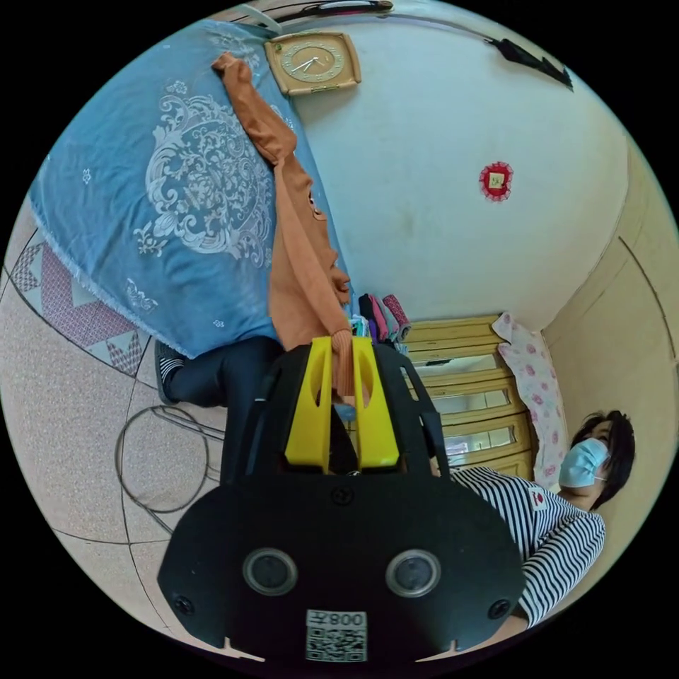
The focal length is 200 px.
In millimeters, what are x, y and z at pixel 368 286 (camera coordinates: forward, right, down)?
(2172, 279, -674)

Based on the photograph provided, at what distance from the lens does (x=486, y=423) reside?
6.246ft

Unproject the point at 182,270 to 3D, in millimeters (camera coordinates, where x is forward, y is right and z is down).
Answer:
(296, -314, -149)

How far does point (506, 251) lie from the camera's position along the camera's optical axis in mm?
1482

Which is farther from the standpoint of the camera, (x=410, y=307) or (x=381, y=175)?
(x=410, y=307)

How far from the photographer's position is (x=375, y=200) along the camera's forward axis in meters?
1.255

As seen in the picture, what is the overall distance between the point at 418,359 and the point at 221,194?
8.179ft

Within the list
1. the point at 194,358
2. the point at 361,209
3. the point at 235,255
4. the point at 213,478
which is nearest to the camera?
the point at 235,255

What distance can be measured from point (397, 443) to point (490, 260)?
2.380m

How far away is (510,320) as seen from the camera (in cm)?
226.0

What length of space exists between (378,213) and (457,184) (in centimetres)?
68.4

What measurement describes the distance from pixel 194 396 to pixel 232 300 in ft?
1.348

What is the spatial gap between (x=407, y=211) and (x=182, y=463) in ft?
7.567

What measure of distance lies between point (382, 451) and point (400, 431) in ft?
0.037

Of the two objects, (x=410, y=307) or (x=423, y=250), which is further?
(x=410, y=307)

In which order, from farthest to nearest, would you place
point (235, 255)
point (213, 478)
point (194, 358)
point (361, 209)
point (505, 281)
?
point (505, 281) > point (361, 209) > point (213, 478) > point (194, 358) > point (235, 255)

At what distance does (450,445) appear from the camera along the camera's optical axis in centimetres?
194.1

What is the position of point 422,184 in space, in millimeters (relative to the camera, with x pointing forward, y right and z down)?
(1092, 575, -1177)

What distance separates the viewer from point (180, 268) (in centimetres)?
29.0

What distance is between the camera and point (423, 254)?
5.605 ft

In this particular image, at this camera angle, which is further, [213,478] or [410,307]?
[410,307]

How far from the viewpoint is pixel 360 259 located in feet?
5.939

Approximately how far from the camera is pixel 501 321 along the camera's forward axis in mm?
2297
